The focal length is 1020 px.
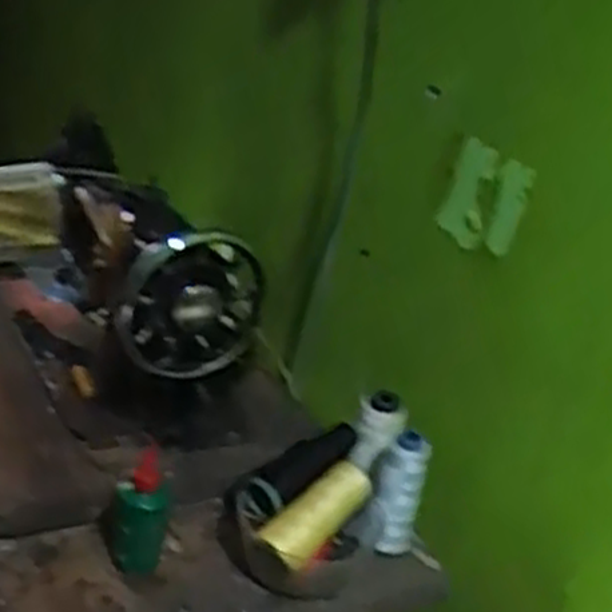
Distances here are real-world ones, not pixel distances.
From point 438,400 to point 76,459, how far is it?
391mm

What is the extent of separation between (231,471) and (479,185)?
1.127 ft

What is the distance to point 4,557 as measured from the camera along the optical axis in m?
0.811

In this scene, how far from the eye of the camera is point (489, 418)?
3.340 ft

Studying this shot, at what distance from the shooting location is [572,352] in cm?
90.7

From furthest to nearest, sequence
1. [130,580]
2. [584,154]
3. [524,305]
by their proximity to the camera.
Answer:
[524,305] > [584,154] > [130,580]

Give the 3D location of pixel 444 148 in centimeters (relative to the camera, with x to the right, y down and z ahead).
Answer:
(11.8, -13.3, 93.3)

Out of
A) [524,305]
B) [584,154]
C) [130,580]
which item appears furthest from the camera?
[524,305]

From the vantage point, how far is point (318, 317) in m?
1.097

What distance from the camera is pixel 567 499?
870 mm

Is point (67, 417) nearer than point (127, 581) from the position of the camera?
No

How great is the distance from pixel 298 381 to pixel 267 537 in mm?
349

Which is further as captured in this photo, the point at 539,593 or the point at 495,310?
the point at 495,310

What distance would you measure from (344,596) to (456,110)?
0.422 m

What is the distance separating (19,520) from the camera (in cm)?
83.9

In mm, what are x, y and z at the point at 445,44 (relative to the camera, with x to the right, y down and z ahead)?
(109, -206, 874)

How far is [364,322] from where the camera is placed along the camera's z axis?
1.083 metres

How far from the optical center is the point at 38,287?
1.167 metres

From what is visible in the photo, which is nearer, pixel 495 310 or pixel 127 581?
pixel 127 581

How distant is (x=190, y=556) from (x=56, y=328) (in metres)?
0.344

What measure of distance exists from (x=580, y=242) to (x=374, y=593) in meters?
0.336

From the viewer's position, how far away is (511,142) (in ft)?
3.031

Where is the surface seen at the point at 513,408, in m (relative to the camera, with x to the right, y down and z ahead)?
(0.196, 0.099, 0.993)
